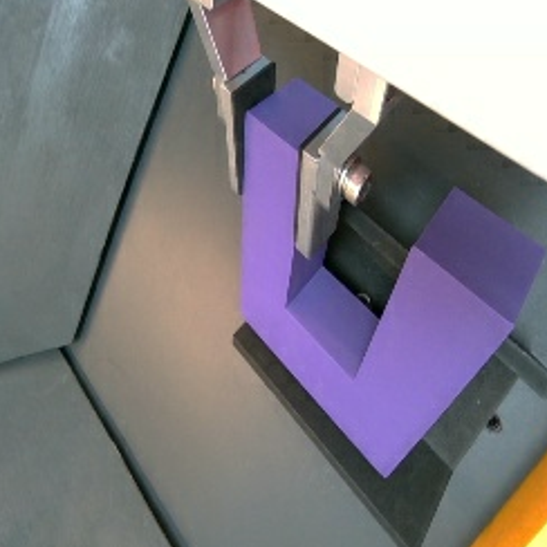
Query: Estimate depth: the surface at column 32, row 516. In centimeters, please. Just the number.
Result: 26
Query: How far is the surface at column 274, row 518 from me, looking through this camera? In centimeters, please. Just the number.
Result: 23
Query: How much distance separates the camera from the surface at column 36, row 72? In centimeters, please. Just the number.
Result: 24
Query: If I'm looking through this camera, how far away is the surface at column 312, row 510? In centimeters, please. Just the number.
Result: 22
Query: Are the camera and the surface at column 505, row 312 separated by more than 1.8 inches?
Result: Yes.
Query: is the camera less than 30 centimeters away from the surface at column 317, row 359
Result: Yes.
